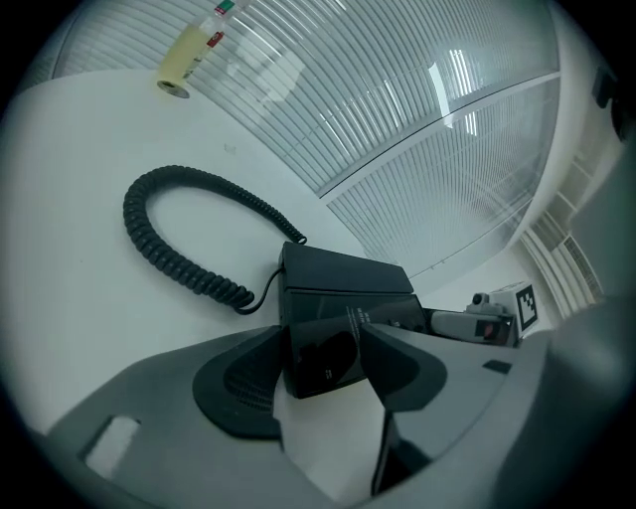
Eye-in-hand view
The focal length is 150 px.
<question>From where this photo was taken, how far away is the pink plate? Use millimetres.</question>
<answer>pink plate not visible</answer>
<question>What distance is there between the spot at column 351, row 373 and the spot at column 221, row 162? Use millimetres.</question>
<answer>246 millimetres</answer>
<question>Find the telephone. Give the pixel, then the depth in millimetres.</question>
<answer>column 342, row 289, 113 millimetres</answer>
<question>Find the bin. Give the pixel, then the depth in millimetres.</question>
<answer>no bin visible</answer>
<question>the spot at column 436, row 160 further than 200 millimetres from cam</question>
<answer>yep</answer>
